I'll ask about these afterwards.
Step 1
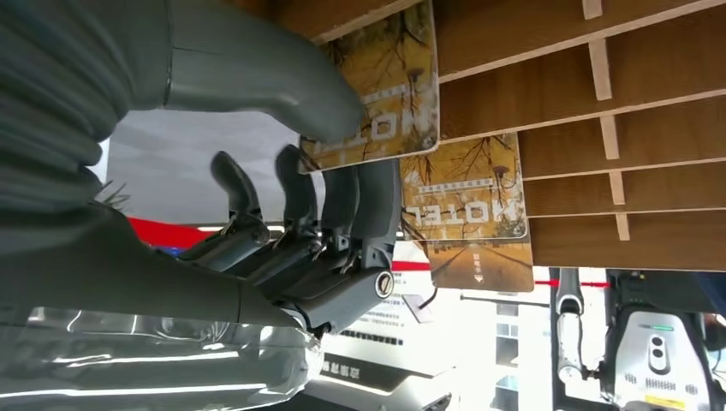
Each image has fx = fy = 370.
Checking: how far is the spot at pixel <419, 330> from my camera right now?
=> 456 cm
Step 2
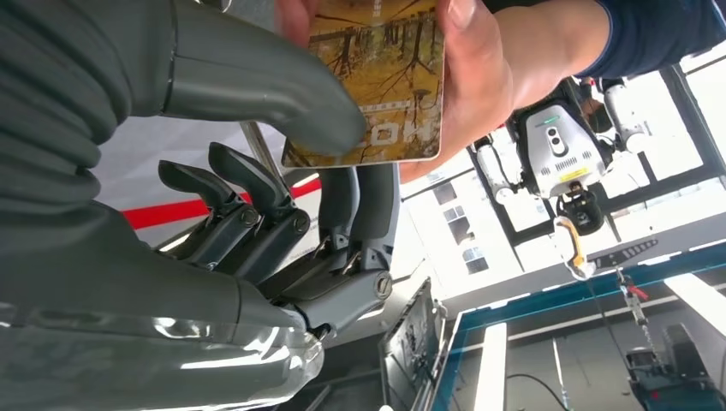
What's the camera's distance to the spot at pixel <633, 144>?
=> 154 cm
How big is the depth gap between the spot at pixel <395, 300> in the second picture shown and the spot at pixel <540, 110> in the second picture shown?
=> 306 cm
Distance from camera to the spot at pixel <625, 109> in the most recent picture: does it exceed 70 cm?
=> yes
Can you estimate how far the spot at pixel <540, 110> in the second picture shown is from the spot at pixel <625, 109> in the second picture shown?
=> 35 cm
